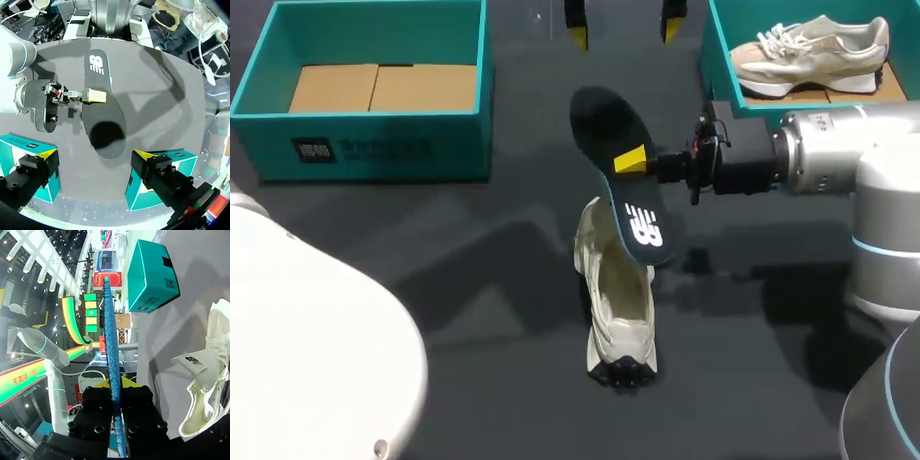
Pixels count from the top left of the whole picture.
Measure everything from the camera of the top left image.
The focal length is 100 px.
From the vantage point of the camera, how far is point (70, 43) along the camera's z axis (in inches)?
17.11

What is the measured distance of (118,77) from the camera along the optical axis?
18.72 inches

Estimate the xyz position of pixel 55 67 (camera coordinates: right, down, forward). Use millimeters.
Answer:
(-302, -255, 425)

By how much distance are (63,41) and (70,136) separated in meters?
0.55

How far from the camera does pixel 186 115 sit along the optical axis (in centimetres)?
54.4

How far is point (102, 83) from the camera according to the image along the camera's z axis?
0.21 m

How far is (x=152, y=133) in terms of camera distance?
0.50 meters

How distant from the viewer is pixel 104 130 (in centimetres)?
20.8

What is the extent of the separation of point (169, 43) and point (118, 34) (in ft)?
3.58

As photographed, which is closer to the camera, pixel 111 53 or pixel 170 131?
pixel 111 53

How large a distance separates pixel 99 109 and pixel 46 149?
34.0 cm

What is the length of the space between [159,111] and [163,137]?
0.481 ft

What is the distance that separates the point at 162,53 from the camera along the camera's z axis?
522mm

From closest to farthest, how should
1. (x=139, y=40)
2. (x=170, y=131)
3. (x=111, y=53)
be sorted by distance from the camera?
(x=111, y=53) → (x=170, y=131) → (x=139, y=40)

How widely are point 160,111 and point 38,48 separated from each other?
2.741 ft

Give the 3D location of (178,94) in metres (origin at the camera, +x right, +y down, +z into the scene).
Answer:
(0.405, -0.123, 0.534)

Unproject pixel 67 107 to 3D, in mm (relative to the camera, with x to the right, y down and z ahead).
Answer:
(-222, -33, 437)

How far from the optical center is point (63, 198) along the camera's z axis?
1.370 feet

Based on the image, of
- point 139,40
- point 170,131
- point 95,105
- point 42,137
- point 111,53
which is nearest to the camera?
point 95,105

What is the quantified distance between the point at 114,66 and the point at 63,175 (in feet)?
2.09

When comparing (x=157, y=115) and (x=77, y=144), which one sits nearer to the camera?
(x=77, y=144)

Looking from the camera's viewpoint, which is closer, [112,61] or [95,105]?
[95,105]

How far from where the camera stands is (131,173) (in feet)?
1.57
